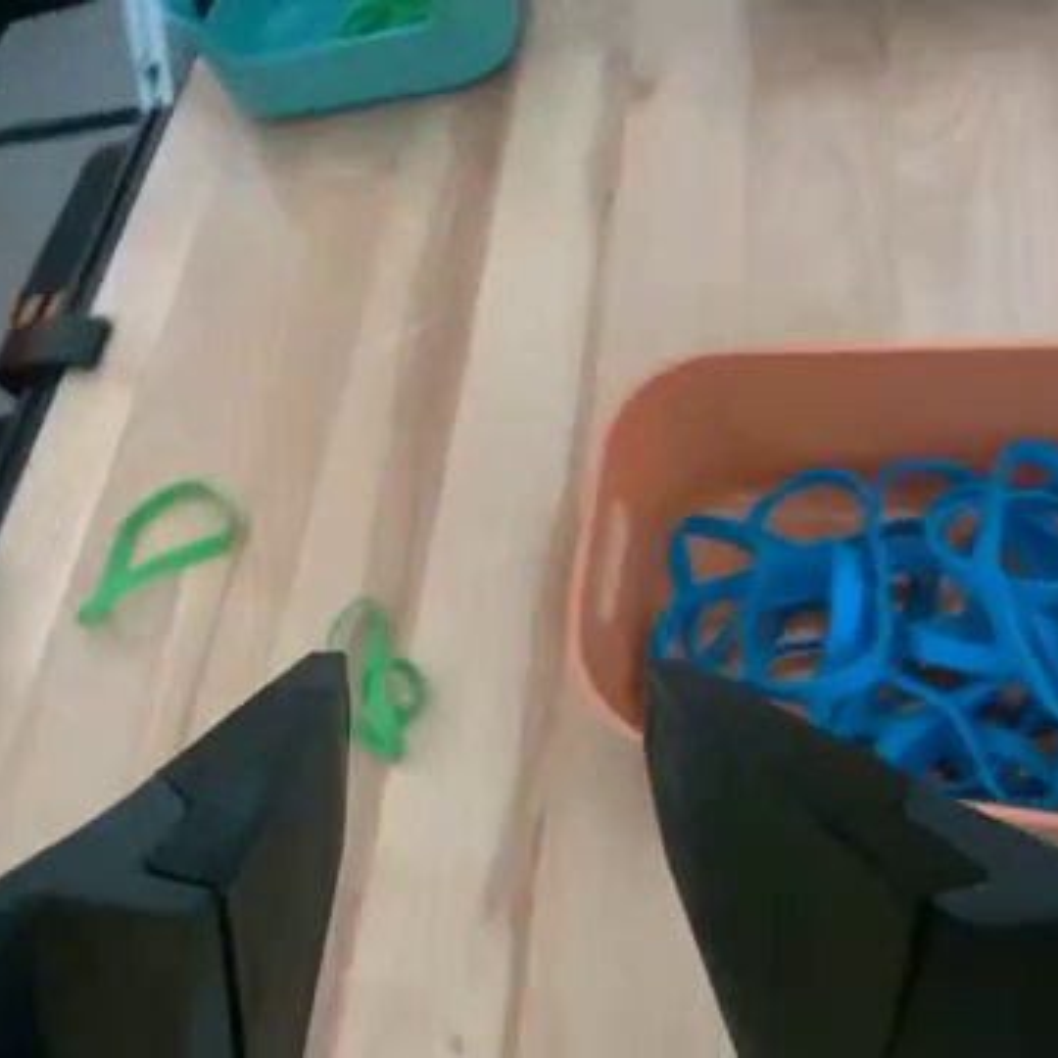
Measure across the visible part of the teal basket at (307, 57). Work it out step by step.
Physical size ≈ 12.9 cm
Opposite edges: (207, 58), (504, 58)
Size in pixels = 504 - 207 = 297 px
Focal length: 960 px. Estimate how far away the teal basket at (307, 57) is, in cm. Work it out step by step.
Depth = focal length · physical size / size in pixels = 960 · 12.9 / 297 = 41.7 cm
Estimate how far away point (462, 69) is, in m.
0.403
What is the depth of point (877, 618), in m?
0.219
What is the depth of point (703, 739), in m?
0.089
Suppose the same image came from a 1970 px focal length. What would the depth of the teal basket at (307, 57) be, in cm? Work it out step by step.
Depth = focal length · physical size / size in pixels = 1970 · 12.9 / 297 = 85.6 cm
